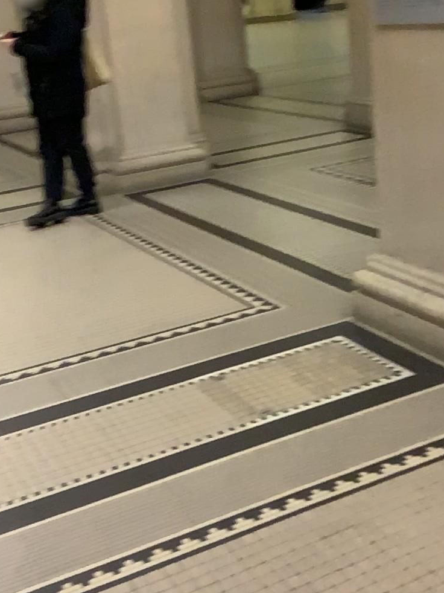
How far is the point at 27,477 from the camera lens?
2.92 meters

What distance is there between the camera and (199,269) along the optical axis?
4725mm

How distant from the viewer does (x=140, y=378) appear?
11.7 feet

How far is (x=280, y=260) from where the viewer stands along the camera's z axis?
4729 mm

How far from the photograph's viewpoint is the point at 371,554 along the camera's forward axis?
2.38m

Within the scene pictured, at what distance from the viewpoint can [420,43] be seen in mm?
3292

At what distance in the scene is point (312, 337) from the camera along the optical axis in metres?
3.77

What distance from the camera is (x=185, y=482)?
2803mm

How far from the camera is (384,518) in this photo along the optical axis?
2.52 metres
